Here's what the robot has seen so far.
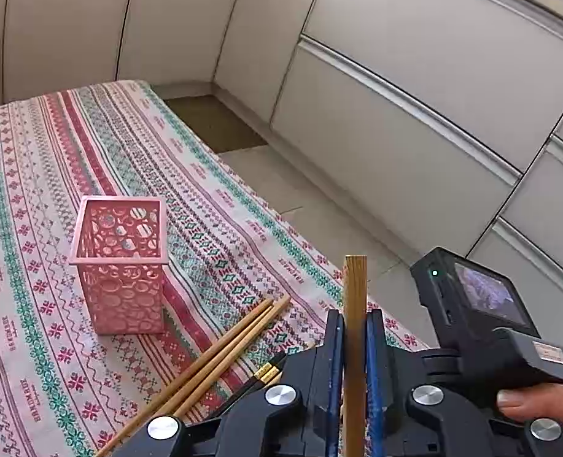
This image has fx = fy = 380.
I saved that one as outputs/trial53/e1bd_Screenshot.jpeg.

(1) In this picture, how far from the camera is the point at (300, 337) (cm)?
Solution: It's 36.7 cm away.
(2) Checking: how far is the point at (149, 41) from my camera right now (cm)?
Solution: I'd say 109.7 cm.
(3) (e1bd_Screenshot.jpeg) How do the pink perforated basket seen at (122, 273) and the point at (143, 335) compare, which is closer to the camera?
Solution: The pink perforated basket seen at (122, 273) is in front.
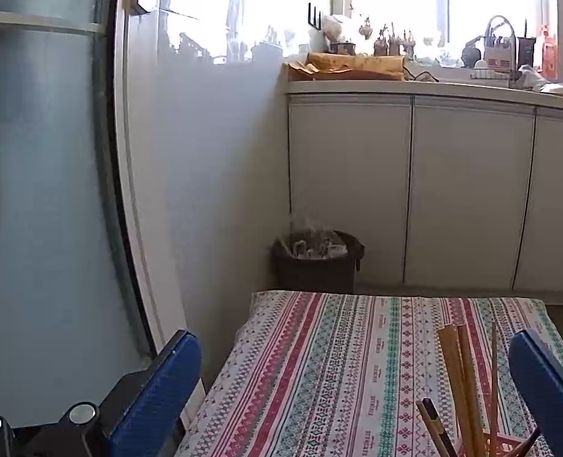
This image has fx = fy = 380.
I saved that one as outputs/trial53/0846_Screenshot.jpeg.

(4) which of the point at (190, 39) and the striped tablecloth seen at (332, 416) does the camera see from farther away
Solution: The more distant is the point at (190, 39).
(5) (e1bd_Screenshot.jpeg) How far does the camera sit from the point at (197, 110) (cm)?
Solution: Close to 133.3 cm.
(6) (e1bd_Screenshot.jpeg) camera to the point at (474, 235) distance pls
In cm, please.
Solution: I'd say 77.6 cm.
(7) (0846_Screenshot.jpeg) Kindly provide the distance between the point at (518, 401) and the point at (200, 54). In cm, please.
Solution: 81.9 cm
